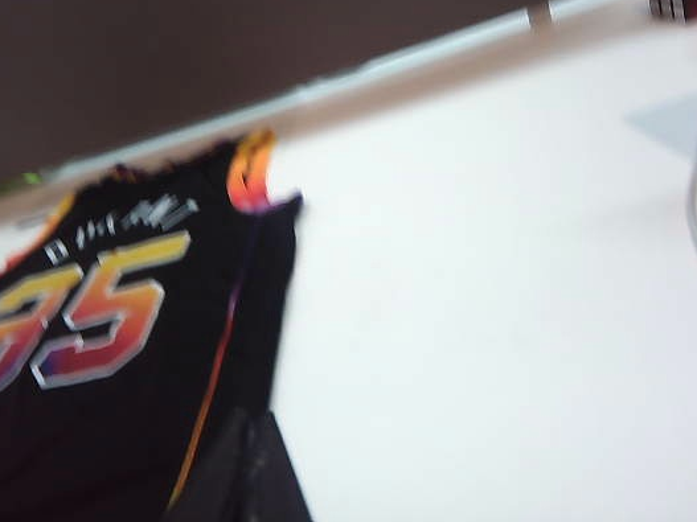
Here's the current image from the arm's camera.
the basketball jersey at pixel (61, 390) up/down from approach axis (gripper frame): Down: 26 cm.
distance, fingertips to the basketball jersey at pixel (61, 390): 39 cm.
